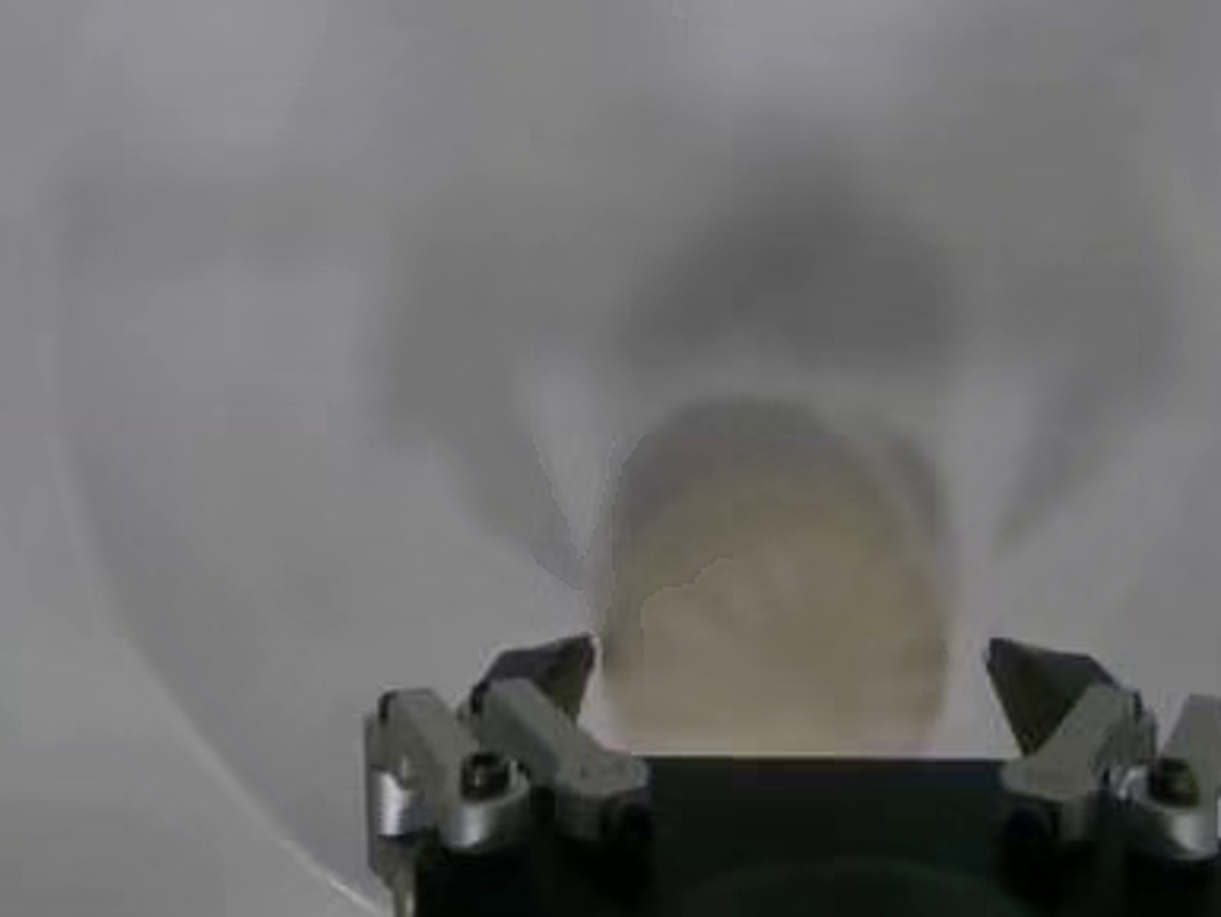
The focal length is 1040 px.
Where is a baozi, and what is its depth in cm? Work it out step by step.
Pixel: (778, 588)
Edge pixels: (607, 598), (940, 598)
Apparent span = 940 - 607 = 333 px
Physical span: about 8.2 cm
Depth = focal length * physical span / apparent span = 1040 * 8.2 / 333 = 25.6 cm
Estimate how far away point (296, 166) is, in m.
0.23
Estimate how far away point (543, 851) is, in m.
0.14
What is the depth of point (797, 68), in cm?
24.6
